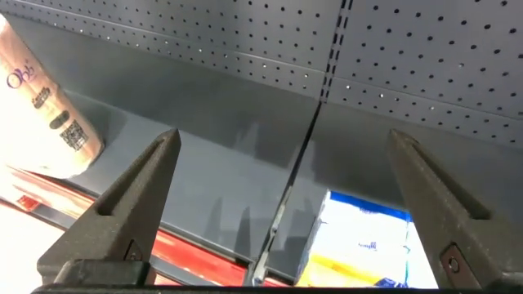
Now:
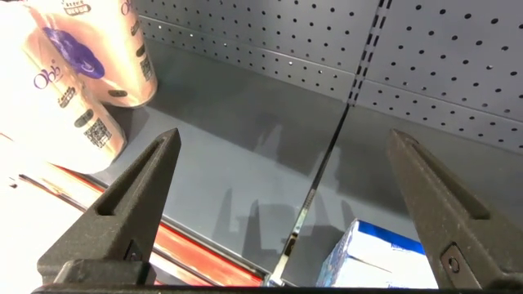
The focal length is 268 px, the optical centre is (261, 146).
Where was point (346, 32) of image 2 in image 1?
[314, 32]
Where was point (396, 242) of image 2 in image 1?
[365, 207]
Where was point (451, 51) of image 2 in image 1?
[408, 47]
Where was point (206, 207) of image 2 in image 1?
[187, 204]
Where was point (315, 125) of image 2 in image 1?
[290, 121]
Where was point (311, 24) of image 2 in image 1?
[281, 26]
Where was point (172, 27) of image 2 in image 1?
[147, 33]
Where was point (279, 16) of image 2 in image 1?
[250, 20]
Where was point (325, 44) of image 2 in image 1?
[295, 45]
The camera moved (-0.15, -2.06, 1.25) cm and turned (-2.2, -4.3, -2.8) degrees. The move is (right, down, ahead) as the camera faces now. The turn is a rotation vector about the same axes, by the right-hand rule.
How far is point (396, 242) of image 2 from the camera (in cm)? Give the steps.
Match in image 1: (365, 207)
Lens distortion: small
Without the rotation = (365, 207) rotated by (2.2, 4.3, 2.8) degrees = (385, 204)
Disparity in y = 204 - 242 = -38 px
Pixels from centre = 204 - 146 = 58 px
Depth = (focal length * move down - pixels from centre * move ahead) / disparity = (268 * (-2.06) - 58 * 1.25) / (-38) = (-552.08 - 72.5) / (-38) = -624.58 / (-38) = 16.4 cm
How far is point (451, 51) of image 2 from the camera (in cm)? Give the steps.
Match in image 1: (408, 47)
Lens distortion: small
Without the rotation = (408, 47) rotated by (2.2, 4.3, 2.8) degrees = (443, 38)
Disparity in y = 38 - 51 = -13 px
Pixels from centre = 38 - 146 = -108 px
Depth = (focal length * move down - pixels from centre * move ahead) / disparity = (268 * (-2.06) - (-108) * 1.25) / (-13) = (-552.08 - (-135)) / (-13) = -417.08 / (-13) = 32.1 cm
